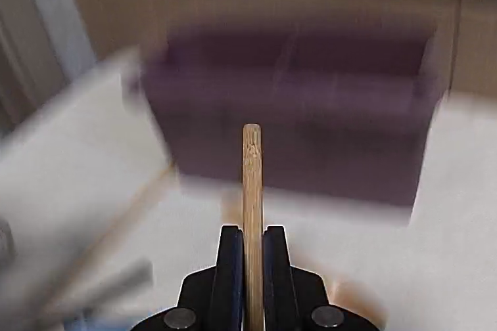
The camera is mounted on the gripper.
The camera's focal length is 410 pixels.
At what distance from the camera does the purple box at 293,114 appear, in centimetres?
22.1 centimetres

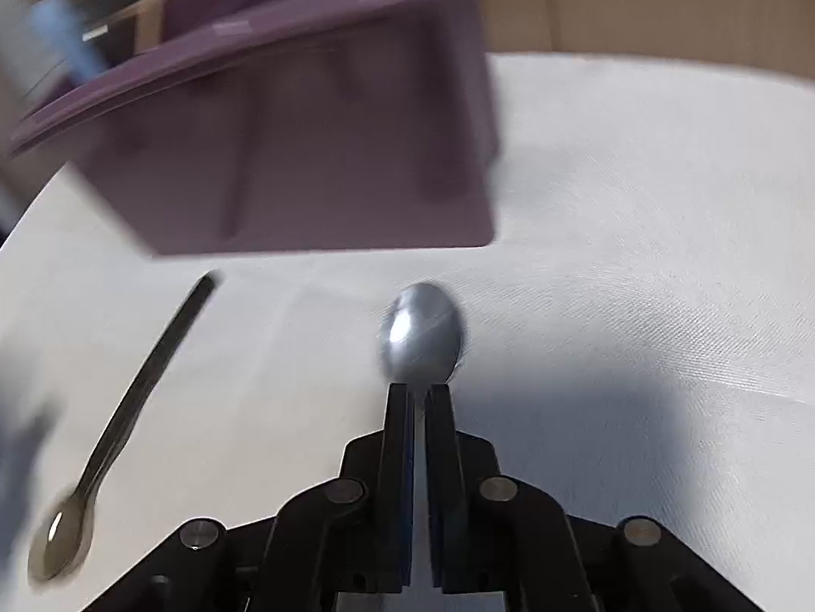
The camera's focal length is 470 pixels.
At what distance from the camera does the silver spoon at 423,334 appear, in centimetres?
14.4 centimetres

